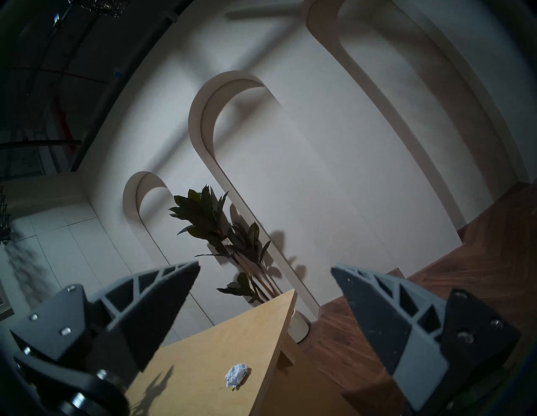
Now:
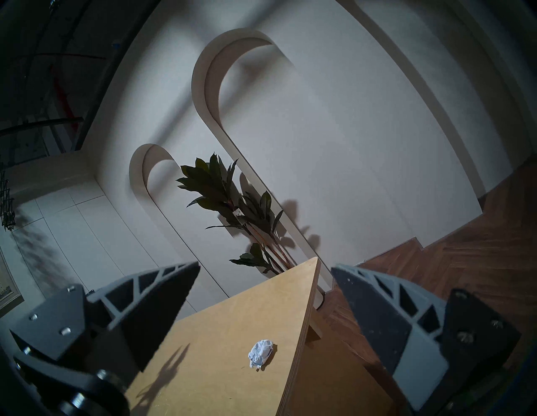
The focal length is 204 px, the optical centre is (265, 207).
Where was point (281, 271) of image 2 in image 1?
[266, 300]
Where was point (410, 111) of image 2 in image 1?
[388, 151]
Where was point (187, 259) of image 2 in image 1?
hidden
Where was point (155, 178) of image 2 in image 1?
[148, 204]
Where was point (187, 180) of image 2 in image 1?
[178, 209]
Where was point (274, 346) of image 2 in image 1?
[249, 369]
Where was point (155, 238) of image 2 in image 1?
[143, 264]
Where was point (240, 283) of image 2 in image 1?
[227, 312]
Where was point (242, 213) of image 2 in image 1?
[230, 242]
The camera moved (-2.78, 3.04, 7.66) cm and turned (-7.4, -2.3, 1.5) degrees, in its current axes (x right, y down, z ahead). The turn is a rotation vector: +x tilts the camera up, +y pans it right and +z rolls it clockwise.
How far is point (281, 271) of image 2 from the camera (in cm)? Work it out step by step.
Match in image 1: (266, 300)
Lens distortion: small
Without the rotation = (266, 300) rotated by (7.4, 2.3, -1.5) degrees = (276, 270)
Parallax in x = 276 - 281 = -5 px, too small to triangulate
Depth by eye ≈ 169.6 cm
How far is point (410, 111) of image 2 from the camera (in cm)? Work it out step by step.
Match in image 1: (388, 151)
Lens distortion: too large to triangulate
Depth by eye ≈ 112.2 cm
